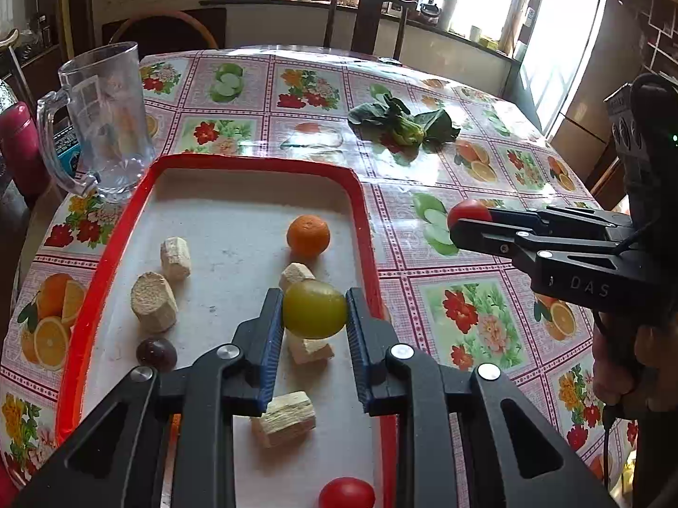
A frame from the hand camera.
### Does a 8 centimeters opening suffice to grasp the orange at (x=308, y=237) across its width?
yep

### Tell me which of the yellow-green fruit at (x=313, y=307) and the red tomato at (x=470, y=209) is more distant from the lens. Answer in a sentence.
It would be the red tomato.

